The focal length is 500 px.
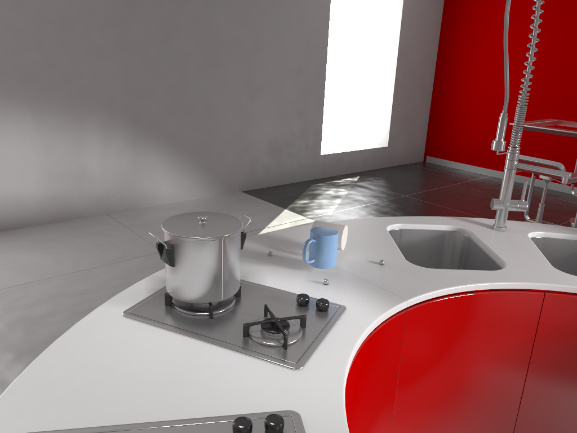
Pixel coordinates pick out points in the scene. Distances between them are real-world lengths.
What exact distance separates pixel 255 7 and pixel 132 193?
2.23 metres

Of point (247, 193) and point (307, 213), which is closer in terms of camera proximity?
point (307, 213)

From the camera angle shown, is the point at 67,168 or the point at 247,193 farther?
the point at 247,193

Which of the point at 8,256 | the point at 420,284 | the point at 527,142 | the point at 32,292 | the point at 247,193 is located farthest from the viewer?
the point at 527,142

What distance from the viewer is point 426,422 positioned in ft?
4.95

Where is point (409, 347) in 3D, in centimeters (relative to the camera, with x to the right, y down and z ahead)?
(33, 36, 136)

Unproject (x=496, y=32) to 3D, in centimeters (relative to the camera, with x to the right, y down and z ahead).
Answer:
(269, -237, 647)

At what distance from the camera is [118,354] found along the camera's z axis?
3.30 feet

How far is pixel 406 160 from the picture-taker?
24.2 feet

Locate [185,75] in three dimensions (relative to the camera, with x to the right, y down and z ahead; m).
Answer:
(-0.98, -1.33, 4.72)

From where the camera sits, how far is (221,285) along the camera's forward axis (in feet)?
3.75

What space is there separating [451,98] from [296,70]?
2.71m

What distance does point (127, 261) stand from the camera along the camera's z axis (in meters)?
3.59

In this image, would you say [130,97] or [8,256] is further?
[130,97]

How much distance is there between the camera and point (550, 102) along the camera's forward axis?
6.11 metres

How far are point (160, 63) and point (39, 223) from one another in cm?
175

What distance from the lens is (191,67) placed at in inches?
187

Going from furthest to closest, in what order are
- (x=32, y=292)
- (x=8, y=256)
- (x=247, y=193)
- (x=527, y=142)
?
(x=527, y=142)
(x=247, y=193)
(x=8, y=256)
(x=32, y=292)

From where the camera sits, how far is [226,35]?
4.89 m

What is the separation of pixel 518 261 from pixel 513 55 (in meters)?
5.67

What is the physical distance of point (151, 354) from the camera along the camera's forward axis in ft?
3.33

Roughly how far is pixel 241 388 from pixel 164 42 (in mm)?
4179

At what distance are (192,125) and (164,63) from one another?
0.64m
